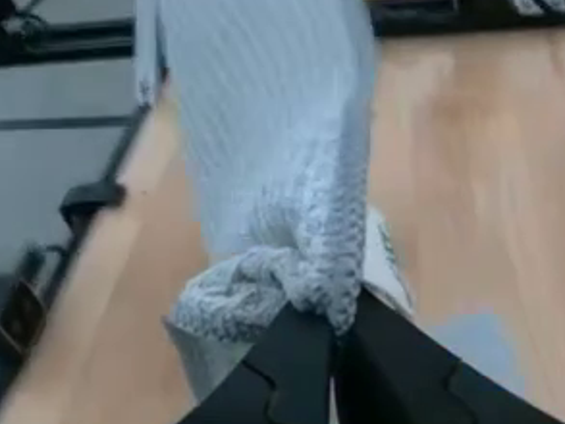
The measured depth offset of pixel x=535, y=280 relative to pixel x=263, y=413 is 15.0 inches.
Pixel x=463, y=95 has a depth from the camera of 24.4 inches.
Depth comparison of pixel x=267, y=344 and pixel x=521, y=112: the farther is pixel x=521, y=112.
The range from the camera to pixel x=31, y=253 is 19.0 inches.
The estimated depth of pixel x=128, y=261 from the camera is 20.3 inches.
